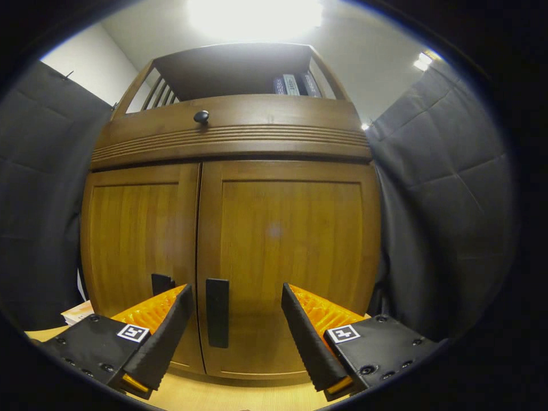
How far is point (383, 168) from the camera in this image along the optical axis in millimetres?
1025

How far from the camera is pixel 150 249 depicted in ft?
0.727

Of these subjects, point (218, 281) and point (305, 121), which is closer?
point (218, 281)

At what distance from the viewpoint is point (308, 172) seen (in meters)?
0.252

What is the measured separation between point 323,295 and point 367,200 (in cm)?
16.9

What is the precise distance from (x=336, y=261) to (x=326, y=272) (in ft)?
0.073

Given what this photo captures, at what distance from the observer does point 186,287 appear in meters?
0.131

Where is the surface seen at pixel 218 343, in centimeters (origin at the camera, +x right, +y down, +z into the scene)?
(-7.0, 23.7, 19.3)

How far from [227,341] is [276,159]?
318mm

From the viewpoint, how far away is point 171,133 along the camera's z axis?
24.9 cm

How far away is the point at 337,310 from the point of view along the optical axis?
0.099 metres

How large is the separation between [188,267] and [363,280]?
0.858 ft

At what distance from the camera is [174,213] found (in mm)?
232

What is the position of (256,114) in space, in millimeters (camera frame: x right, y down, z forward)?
(-22, -169, 266)

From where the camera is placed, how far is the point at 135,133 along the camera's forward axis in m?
0.246

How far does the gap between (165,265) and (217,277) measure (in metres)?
0.083

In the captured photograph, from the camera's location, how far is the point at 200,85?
55.6 centimetres

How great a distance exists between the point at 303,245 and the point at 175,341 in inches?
7.75

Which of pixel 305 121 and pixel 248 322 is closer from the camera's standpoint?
pixel 248 322

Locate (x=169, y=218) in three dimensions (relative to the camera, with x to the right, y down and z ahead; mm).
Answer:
(-148, 21, 231)
